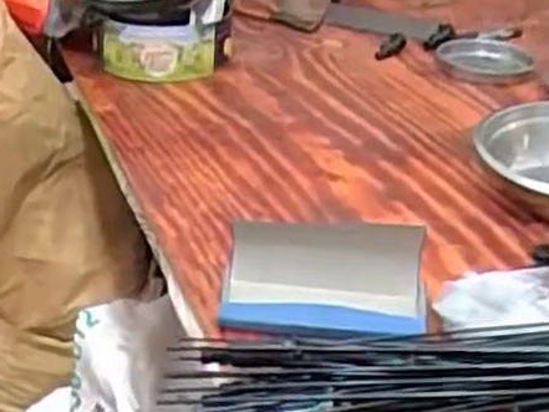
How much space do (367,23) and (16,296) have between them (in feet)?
2.364

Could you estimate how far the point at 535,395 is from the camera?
0.578m

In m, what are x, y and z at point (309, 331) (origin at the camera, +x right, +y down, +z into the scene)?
(0.027, 0.099, 0.706)

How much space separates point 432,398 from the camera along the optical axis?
23.05 inches

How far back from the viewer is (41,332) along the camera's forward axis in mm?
1384

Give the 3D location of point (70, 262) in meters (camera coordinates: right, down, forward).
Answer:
(-0.307, 0.084, 1.338)

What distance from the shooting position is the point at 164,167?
1.016m

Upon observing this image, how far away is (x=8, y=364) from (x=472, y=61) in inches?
34.66

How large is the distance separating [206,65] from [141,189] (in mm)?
344

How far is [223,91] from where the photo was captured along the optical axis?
47.70 inches

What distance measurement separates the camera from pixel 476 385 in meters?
0.585

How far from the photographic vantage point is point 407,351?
24.46 inches

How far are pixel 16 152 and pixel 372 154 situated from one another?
1.696ft

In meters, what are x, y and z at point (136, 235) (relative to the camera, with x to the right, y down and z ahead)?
(-0.228, 0.049, 1.469)

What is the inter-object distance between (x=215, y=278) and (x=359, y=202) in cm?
21.1

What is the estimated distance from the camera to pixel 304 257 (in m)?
0.795

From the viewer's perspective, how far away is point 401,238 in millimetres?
749

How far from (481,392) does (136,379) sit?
0.586 m
